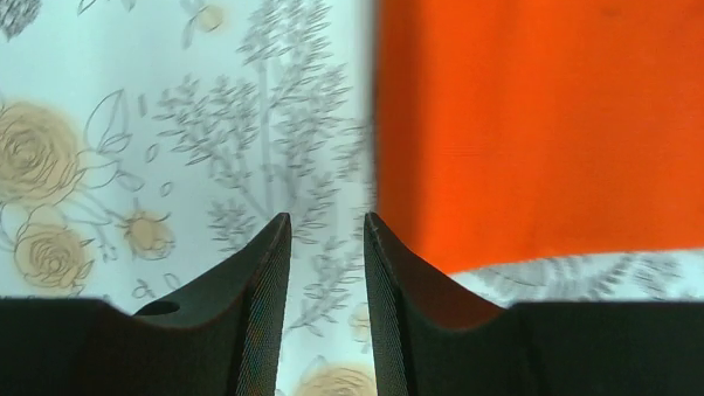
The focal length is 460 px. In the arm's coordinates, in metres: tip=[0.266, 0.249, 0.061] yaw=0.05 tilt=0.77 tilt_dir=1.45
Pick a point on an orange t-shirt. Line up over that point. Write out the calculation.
Orange t-shirt: at (542, 81)
Spot straight below the gripper: (310, 198)
Gap right in the picture ≈ 0.095 m
Gap up in the picture ≈ 0.049 m
Picture right, in the arm's axes = (cos(yaw), sin(yaw)) = (cos(0.05), sin(0.05)) = (0.999, 0.050)
Picture up, in the arm's axes = (-sin(yaw), cos(yaw)) = (-0.050, 0.999)
Move = gap right × picture right + gap up × picture up = 0.095 × (0.999, 0.050) + 0.049 × (-0.050, 0.999) = (0.092, 0.054) m
Goal = tip + move = (0.266, 0.249) + (0.092, 0.054) = (0.358, 0.303) m
Length of the move = √(0.092² + 0.054²) = 0.107 m
Lined up already (within 0.02 m)? 0.107 ≥ 0.02, so no
